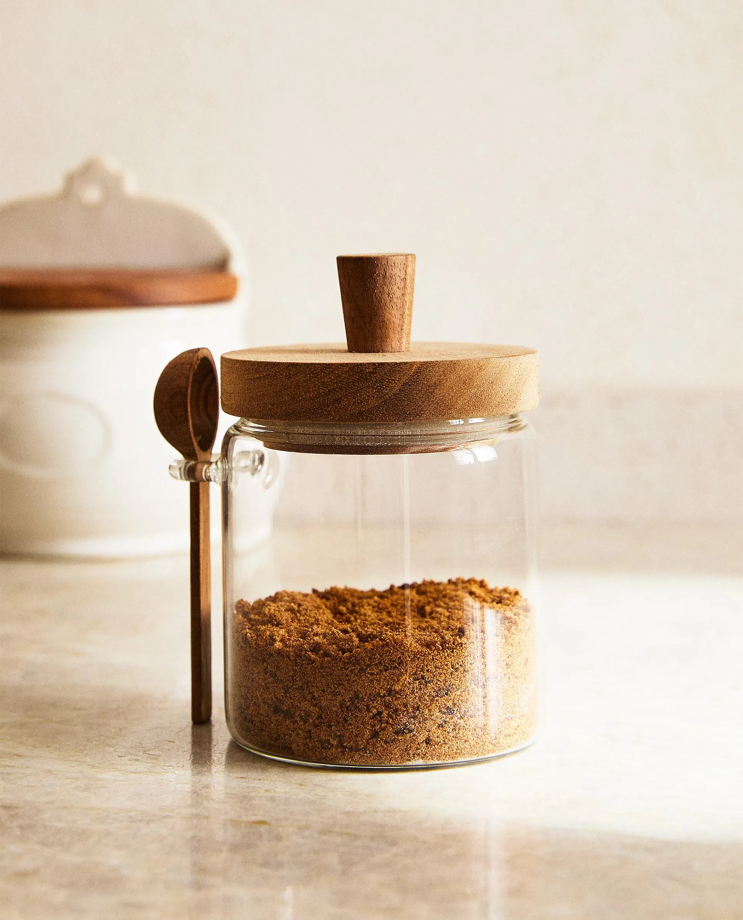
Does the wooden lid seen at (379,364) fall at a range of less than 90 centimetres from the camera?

yep

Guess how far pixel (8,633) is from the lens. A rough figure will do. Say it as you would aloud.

seventy-two centimetres

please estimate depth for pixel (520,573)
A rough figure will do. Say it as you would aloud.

fifty-nine centimetres

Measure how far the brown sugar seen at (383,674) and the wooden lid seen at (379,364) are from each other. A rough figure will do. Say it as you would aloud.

nine centimetres

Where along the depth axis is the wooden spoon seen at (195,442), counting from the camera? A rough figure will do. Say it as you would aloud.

fifty-eight centimetres

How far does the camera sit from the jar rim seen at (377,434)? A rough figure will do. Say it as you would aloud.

fifty-three centimetres

